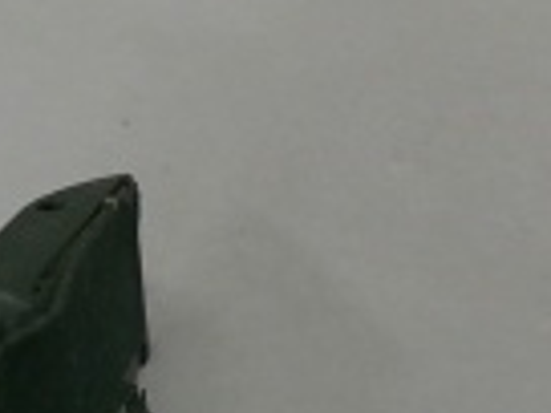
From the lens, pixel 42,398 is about 0.068 m away.
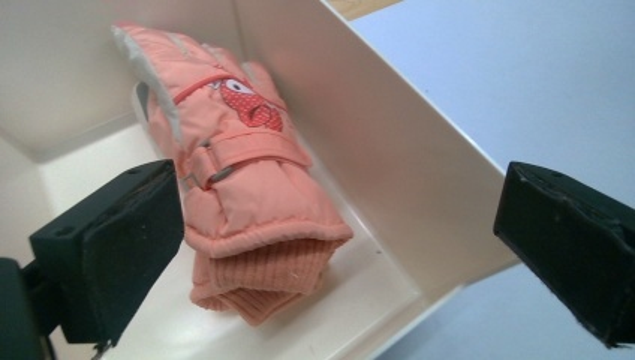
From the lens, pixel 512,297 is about 0.238 m away.
